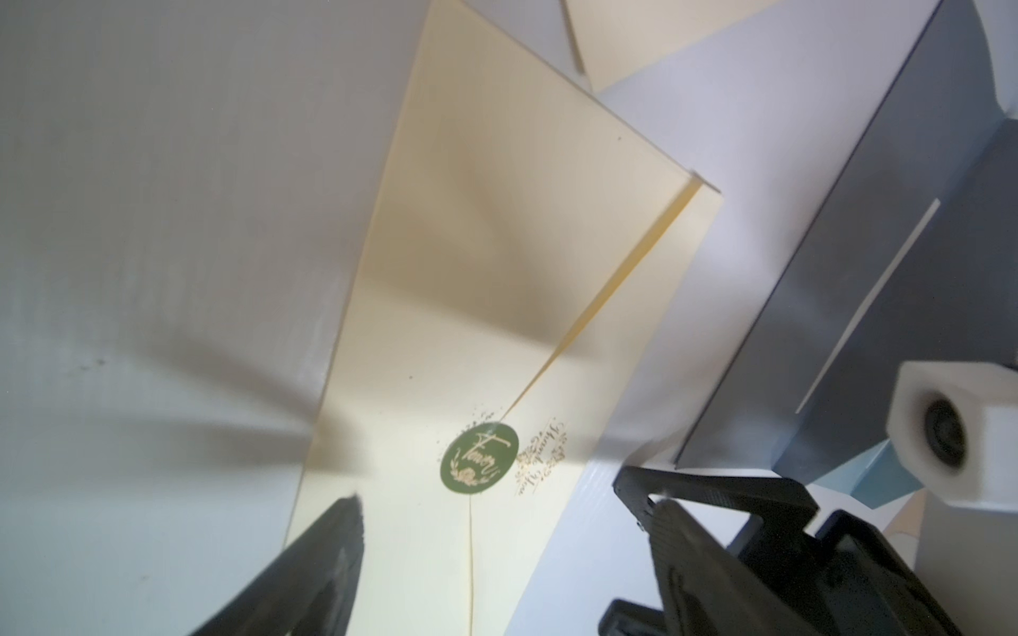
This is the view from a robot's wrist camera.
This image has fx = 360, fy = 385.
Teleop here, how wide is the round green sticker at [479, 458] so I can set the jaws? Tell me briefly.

Close to 3.0 cm.

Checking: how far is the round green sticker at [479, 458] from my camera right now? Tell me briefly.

I'd estimate 12.8 cm.

